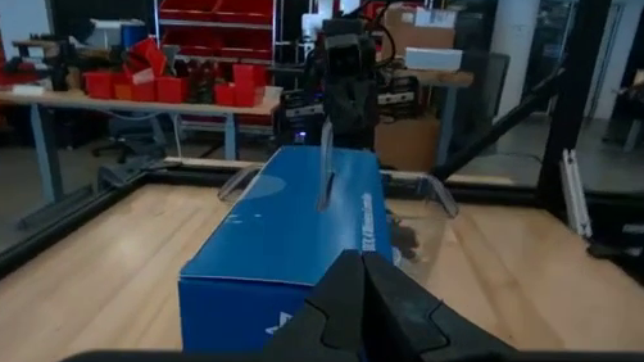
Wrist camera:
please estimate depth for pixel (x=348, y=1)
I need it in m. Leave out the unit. 2.19
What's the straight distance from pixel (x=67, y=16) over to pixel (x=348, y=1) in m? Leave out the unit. 3.98
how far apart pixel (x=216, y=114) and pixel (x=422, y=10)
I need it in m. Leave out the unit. 1.40
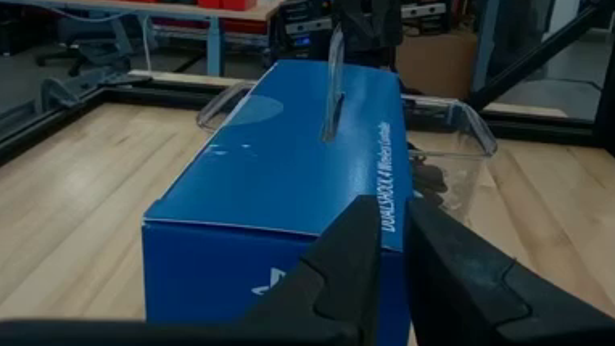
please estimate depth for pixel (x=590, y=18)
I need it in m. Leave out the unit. 0.66
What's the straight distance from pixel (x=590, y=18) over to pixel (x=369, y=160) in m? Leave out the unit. 0.63
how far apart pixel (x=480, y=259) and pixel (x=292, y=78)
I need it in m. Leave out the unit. 0.20
